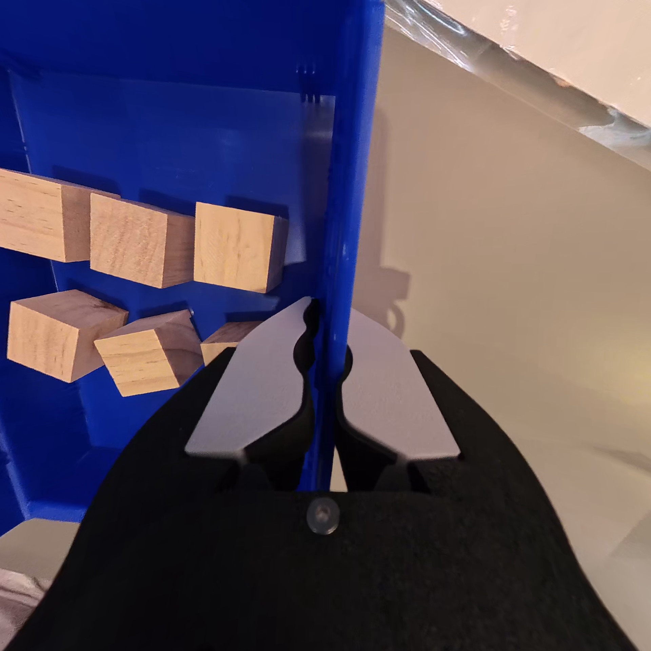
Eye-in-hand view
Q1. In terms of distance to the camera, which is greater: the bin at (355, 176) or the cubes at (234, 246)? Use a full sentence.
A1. When the bin at (355, 176) and the cubes at (234, 246) are compared by camera distance, the farther is the cubes.

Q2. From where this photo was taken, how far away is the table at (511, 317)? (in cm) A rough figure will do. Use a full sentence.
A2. In camera coordinates, the table at (511, 317) has a depth of 18 centimeters.

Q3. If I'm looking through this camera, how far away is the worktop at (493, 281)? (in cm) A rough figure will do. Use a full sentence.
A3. Looking through the camera, the worktop at (493, 281) is about 18 centimeters away.

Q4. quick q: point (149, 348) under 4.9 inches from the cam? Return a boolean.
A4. false

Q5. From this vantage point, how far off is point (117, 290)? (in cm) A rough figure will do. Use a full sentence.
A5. The distance from the camera to point (117, 290) is 18 centimeters.

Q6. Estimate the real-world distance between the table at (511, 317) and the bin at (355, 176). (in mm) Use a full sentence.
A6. Measured point to point, the table at (511, 317) and the bin at (355, 176) are 160 millimeters apart.

